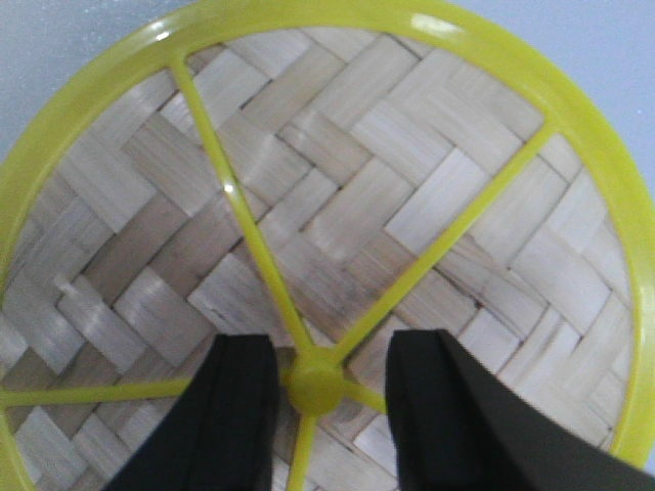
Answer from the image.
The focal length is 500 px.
The depth of point [279, 30] is 146 mm.
The distance between the lens and point [561, 221] is 147 mm.
Comparing point [519, 446] and point [352, 289], the more distant object is point [352, 289].
Point [321, 291] appears at a camera distance of 134 mm.
The range from the camera to point [117, 218] is 142 mm.
